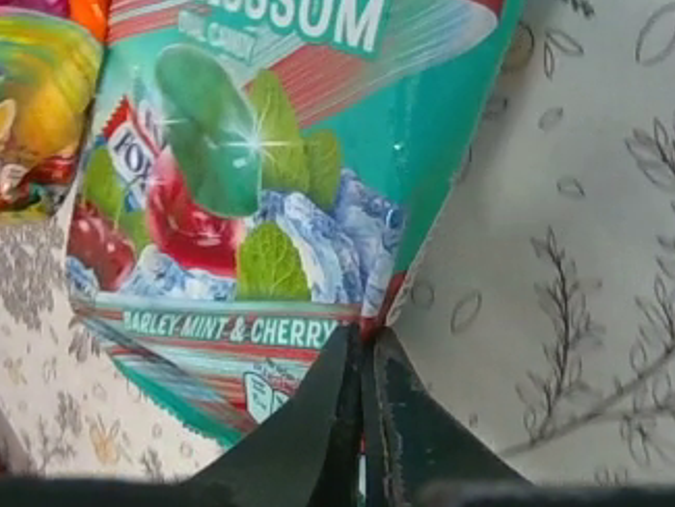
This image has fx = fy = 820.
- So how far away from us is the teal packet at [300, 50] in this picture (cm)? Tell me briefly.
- Looks like 14.4 cm.
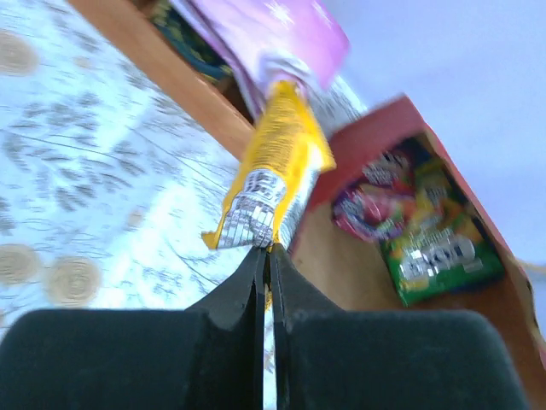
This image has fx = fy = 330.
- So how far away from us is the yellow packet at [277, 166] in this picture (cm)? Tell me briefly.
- Looks like 15.4 cm.
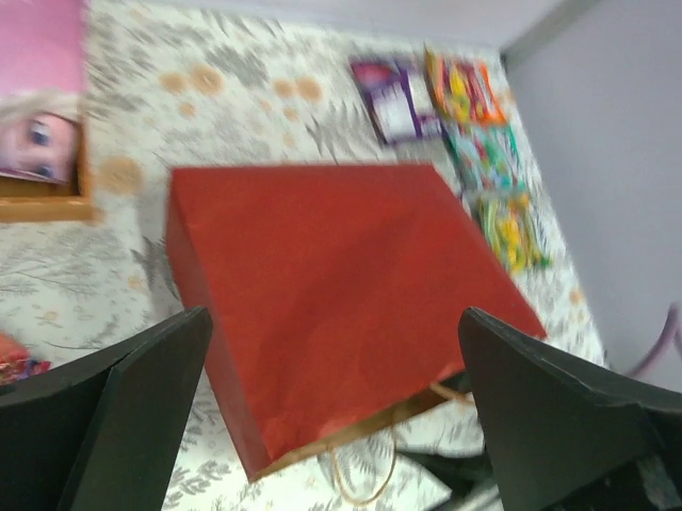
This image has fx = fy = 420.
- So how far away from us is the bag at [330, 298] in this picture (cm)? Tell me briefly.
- Looks like 33.5 cm.
